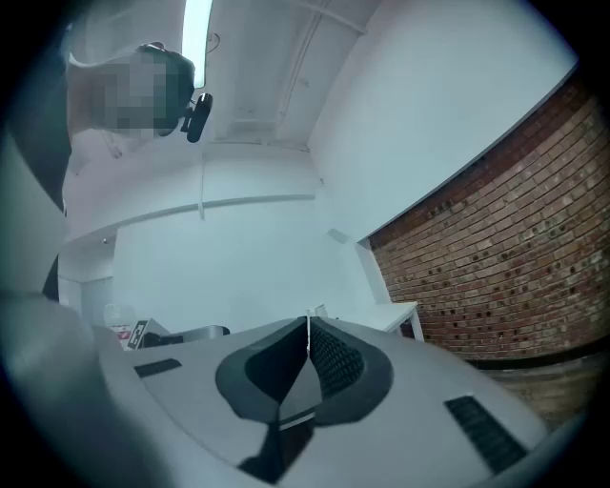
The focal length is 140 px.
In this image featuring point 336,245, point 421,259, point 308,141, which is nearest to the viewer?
point 421,259

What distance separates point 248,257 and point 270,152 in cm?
142.6

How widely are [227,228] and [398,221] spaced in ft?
5.00

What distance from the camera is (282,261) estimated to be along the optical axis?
4.186 feet

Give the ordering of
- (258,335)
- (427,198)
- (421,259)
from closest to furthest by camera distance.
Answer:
(258,335), (427,198), (421,259)

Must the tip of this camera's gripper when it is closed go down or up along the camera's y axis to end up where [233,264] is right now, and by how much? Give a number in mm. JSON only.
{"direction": "down", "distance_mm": 88}

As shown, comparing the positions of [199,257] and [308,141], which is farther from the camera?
[308,141]

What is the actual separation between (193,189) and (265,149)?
3.459ft

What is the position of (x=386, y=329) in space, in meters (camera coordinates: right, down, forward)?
(0.460, 0.482, 0.721)

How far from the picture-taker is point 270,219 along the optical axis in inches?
54.41

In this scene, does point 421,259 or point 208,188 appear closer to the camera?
point 421,259

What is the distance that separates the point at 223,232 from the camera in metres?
1.18

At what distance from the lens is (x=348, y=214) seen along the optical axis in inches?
58.38

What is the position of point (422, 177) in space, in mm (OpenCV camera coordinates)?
(764, -468, 758)

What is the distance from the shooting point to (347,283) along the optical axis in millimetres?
1424

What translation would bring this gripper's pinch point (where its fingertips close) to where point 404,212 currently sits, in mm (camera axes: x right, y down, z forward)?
(742, -325, 858)

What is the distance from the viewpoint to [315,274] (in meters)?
1.34

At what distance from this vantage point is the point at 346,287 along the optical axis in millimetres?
1404

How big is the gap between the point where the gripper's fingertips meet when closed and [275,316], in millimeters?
1133

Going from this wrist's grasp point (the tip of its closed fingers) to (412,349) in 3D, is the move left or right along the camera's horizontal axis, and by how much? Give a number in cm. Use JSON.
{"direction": "right", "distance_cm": 5.9}

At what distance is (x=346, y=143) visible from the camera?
4.166 ft

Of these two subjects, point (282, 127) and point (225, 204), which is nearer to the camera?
point (225, 204)

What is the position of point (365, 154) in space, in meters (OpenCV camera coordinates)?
(0.514, -0.836, 1.115)

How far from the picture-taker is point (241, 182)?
135.4cm

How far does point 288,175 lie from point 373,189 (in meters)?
0.98

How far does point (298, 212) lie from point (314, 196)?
300mm

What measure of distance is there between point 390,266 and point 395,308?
448mm
